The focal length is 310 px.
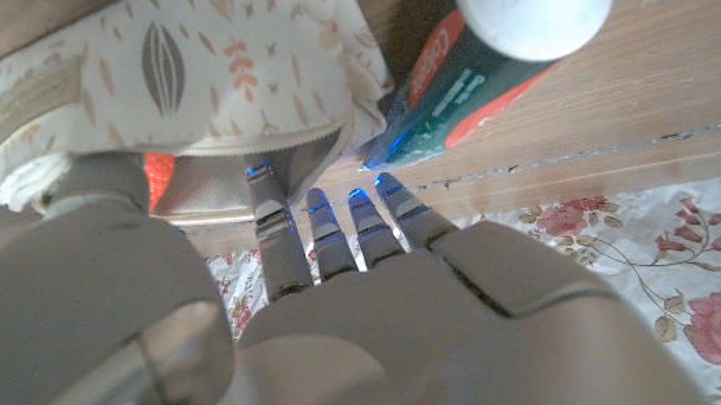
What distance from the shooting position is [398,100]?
0.136 metres

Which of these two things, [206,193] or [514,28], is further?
[206,193]

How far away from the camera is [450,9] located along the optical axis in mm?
85

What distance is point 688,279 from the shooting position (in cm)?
44.2

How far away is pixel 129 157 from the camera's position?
0.268 ft

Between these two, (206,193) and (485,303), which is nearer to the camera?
(485,303)

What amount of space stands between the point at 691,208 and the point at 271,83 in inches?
24.11

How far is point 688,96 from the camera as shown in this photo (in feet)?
0.677

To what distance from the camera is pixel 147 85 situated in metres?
0.079

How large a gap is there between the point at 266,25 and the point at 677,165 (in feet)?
1.540

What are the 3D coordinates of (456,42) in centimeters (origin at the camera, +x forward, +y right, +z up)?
(8.6, 2.5, 4.0)

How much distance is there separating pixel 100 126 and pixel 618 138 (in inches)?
12.80

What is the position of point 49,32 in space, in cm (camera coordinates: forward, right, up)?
(9.1, -10.1, 5.1)

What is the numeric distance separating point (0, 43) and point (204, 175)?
0.079 m

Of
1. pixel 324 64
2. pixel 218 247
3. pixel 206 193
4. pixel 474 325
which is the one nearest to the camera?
pixel 474 325

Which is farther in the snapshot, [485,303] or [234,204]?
[234,204]

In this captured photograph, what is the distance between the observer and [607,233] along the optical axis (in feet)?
1.592

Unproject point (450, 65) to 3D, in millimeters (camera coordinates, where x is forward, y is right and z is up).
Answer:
(92, 25, 36)

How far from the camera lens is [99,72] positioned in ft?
0.262

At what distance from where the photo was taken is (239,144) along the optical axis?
8.5 cm

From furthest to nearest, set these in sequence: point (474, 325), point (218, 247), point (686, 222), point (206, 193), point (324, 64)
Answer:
point (218, 247), point (686, 222), point (206, 193), point (324, 64), point (474, 325)

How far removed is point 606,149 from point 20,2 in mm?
369

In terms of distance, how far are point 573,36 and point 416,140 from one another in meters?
0.070
